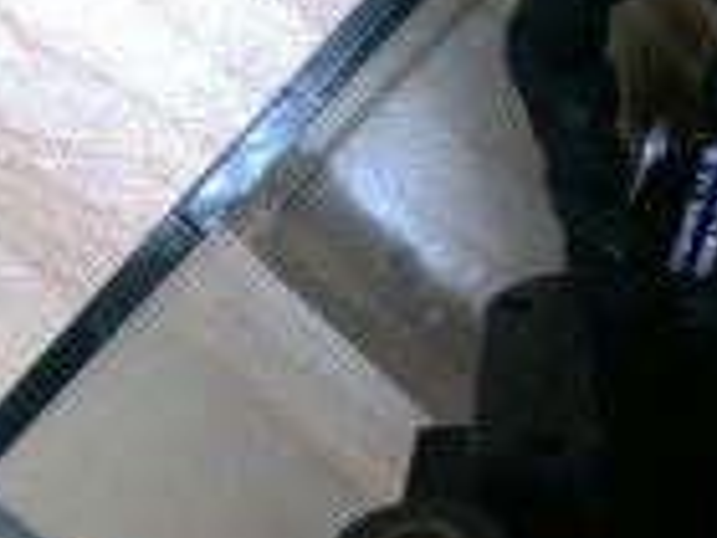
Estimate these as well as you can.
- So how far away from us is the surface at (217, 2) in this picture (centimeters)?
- 10.8 cm
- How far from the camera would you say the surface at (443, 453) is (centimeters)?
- 8.8 cm
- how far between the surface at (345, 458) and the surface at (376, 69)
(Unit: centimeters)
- 4.2 cm
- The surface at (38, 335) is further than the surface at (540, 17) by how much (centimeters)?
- 4.7 cm
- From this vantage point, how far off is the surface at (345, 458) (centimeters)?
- 12.1 cm
